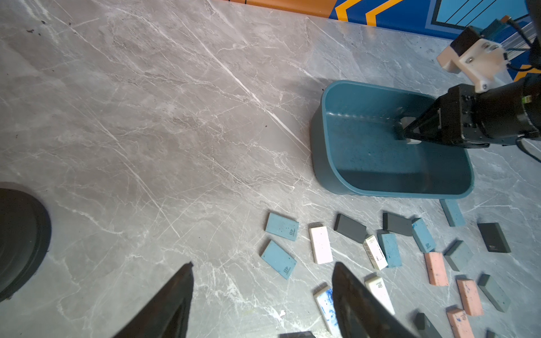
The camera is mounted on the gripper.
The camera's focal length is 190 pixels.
Query: From the camera's view, if a tape measure were pulled out from the white eraser at pixel [318, 233] to reach the gripper, which way would it extend, right or left?
Result: Left
Query: Suppose the image is mirrored across its vertical midline. Is the light blue eraser at pixel [421, 234] then right or left of centre?
Result: Left
Query: Suppose a robot labels objects in order along a horizontal pass, and the white eraser at pixel [318, 233] gets an earlier label than the light blue eraser at pixel [421, 234]. Did it start at the left or right?
Result: Left
